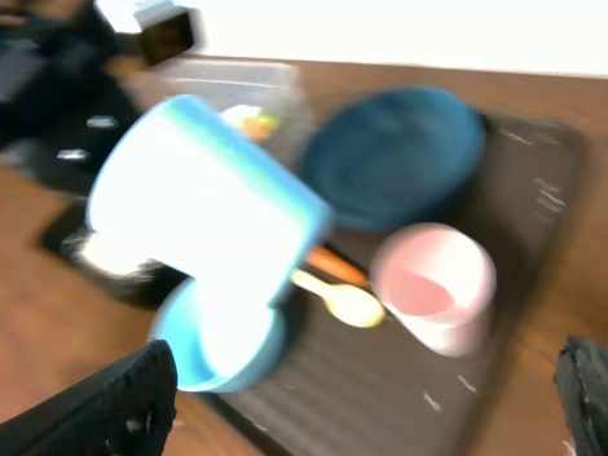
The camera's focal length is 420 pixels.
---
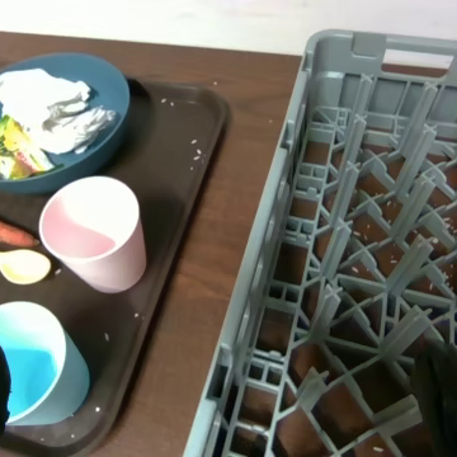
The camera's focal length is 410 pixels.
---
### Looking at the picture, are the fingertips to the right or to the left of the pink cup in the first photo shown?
left

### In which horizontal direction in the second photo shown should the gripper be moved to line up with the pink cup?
left

